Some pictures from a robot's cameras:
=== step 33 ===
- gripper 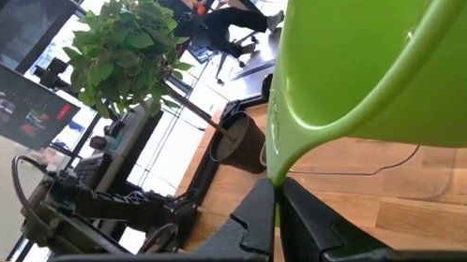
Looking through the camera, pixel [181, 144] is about 3.007 m away.
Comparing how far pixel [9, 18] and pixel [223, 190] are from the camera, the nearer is pixel [223, 190].
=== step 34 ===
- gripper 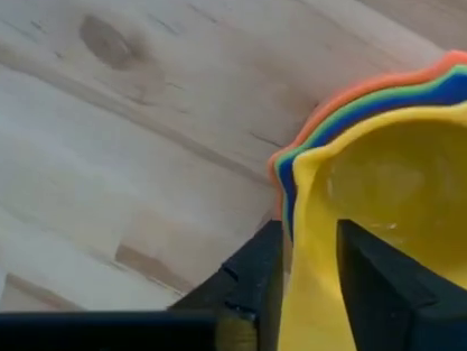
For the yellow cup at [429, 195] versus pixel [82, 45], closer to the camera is the yellow cup at [429, 195].
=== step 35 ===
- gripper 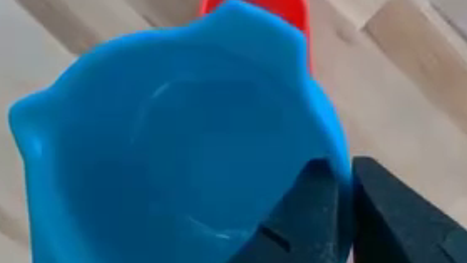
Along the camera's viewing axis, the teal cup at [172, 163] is 0.131 m out.
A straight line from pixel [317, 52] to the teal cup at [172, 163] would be 0.219 m long.
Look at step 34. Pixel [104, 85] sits 0.183 m from the camera.
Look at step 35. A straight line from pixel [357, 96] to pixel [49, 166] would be 0.245 m long.
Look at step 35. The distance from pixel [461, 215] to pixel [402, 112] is 0.075 m.
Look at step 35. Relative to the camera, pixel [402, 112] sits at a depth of 0.334 m.
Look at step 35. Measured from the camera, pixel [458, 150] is 0.335 m away.
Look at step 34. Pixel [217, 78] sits 0.170 m from the camera.
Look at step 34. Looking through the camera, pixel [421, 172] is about 0.134 m away.
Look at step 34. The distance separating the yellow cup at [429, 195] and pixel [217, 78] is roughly 0.105 m.
